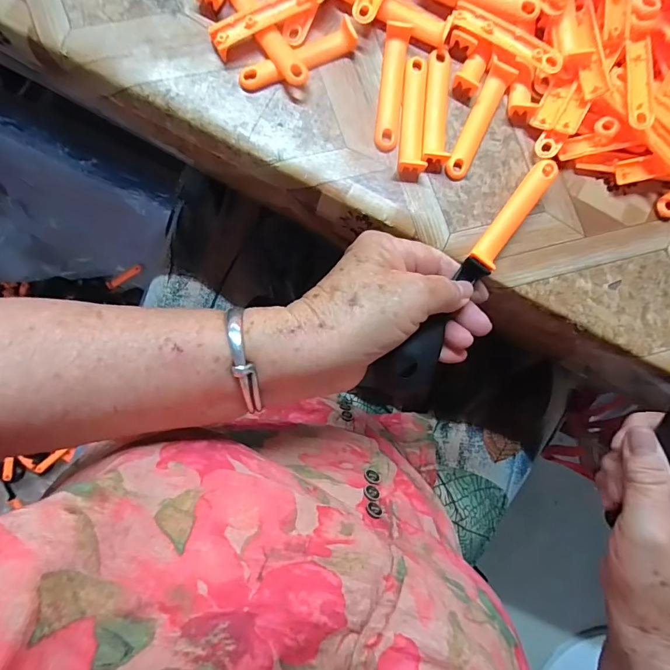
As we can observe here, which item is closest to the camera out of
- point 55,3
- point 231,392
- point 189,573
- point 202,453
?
point 189,573

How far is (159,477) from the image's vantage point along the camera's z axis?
0.675 feet

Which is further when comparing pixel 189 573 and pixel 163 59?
pixel 163 59

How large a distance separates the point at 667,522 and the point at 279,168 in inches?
11.37

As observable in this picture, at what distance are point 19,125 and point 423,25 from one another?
51.7 cm

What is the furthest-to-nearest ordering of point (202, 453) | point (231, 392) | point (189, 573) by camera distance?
point (202, 453) > point (231, 392) > point (189, 573)

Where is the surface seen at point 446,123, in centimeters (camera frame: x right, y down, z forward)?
(7.2, -13.6, 26.9)

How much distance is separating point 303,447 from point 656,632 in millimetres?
214

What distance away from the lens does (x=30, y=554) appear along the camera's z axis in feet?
0.459

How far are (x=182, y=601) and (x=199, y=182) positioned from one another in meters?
0.346

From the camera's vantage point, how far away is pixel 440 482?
40.0 centimetres

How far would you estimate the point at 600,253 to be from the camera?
27.2 cm

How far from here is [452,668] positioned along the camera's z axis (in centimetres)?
19.4

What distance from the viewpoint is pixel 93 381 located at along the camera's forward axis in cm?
18.3

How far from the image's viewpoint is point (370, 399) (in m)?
0.458

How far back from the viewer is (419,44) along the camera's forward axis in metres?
0.270

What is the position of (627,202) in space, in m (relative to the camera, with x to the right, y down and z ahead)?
(0.193, -0.088, 0.277)

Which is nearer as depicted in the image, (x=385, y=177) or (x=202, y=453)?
(x=202, y=453)

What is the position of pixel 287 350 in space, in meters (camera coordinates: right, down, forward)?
(-0.022, 0.007, 0.196)

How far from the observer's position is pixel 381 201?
262 mm

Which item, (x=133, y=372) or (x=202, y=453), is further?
(x=202, y=453)

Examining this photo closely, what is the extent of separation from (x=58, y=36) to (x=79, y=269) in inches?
25.96

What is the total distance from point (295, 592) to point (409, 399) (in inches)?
11.79
